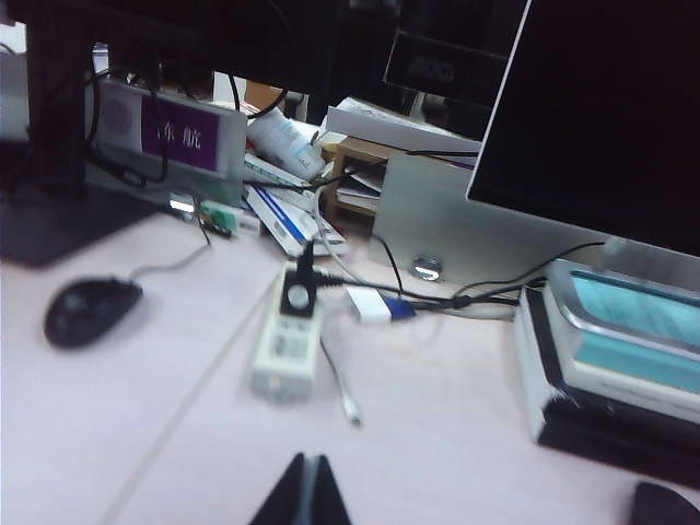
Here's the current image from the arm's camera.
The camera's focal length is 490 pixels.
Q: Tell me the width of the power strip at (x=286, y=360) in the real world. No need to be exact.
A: About 54 mm
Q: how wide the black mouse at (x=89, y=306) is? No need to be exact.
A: About 57 mm
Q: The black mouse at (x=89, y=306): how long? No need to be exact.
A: About 88 mm
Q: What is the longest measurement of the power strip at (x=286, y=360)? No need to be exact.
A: About 113 mm
